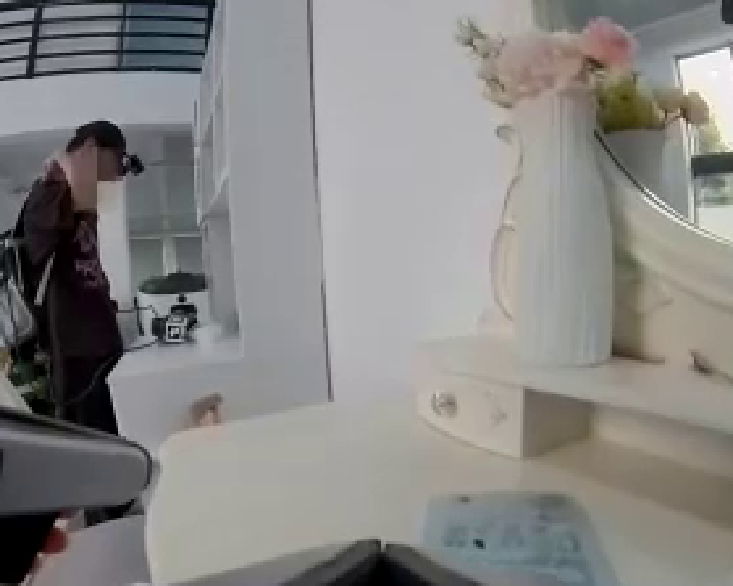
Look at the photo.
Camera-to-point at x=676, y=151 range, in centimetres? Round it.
Roughly 34cm.
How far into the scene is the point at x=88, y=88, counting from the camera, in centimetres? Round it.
Roughly 266cm.
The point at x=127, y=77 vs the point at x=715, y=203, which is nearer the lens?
The point at x=715, y=203.
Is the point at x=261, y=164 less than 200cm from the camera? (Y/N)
Y.
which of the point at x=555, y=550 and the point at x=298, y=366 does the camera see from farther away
The point at x=298, y=366.
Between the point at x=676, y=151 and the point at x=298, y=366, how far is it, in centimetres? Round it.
Roughly 99cm.
